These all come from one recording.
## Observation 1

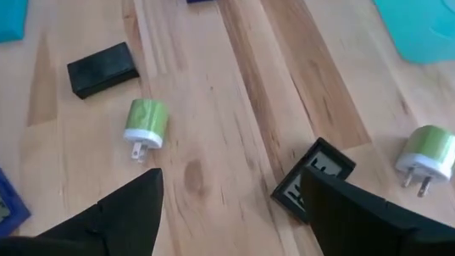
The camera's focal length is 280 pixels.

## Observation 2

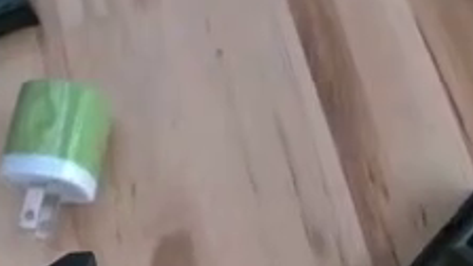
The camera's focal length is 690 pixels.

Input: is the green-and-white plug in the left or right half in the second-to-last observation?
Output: left
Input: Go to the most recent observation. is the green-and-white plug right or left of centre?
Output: left
